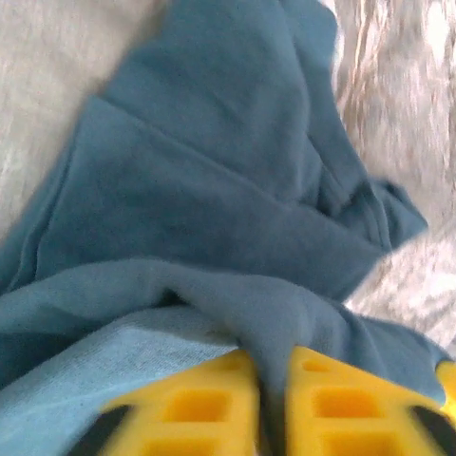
Q1. sideways move needed to align with the cloth @ (x=173, y=244)? Reply in plain English.
A1. Lining my fingers up with the cloth @ (x=173, y=244) takes a sideways move of 1.7 inches left.

Q2. How far forward until the jaws are level with the cloth @ (x=173, y=244)? Reply in plain English.
A2. For the fingertips to be even with the cloth @ (x=173, y=244), the arm must advance 3.0 inches.

